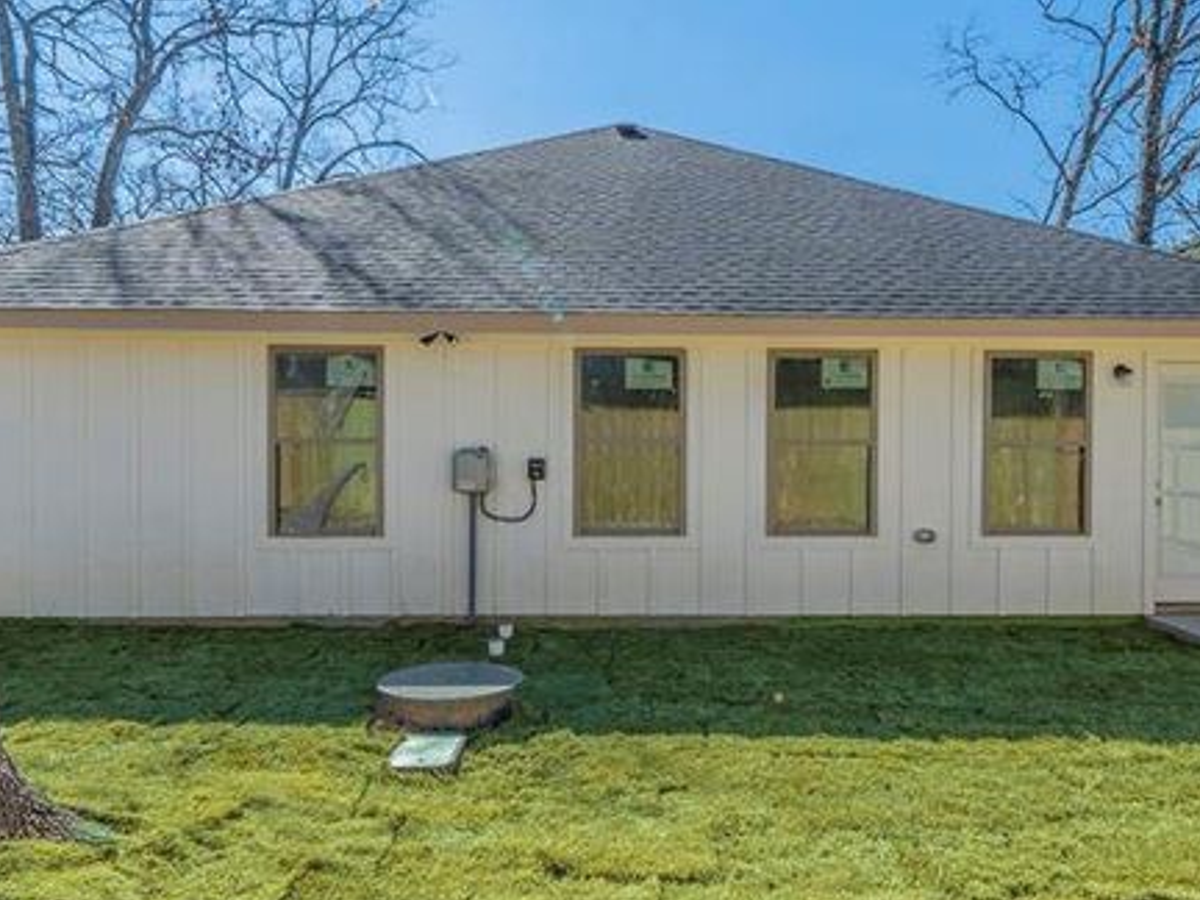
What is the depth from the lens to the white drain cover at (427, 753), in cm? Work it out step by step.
Edges: (388, 753), (464, 753)
Real size across the view ≈ 31.2 cm
Size in the image = 464 - 388 = 76 px
Focal length ≈ 980 px
Depth = focal length × real size / size in the image = 980 × 31.2 / 76 = 402.3 cm
